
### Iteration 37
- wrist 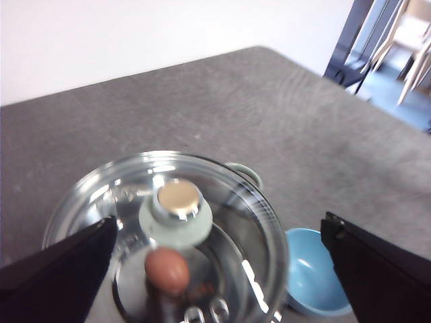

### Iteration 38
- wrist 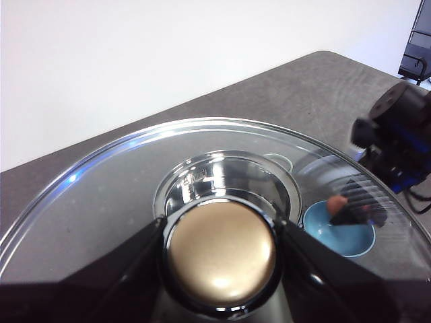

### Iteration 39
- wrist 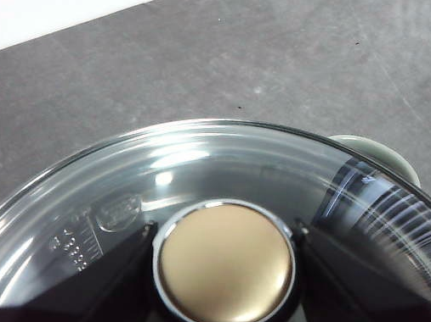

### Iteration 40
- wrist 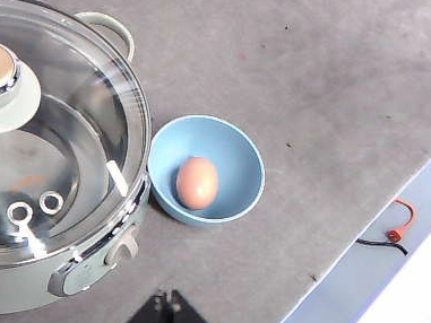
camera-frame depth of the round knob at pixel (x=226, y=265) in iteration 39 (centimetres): 10.7
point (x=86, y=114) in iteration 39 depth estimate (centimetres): 44.0
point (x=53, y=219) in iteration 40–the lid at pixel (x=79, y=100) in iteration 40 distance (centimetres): 12.8
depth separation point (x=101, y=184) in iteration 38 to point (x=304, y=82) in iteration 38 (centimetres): 82.0
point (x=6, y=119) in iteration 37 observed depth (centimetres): 59.4
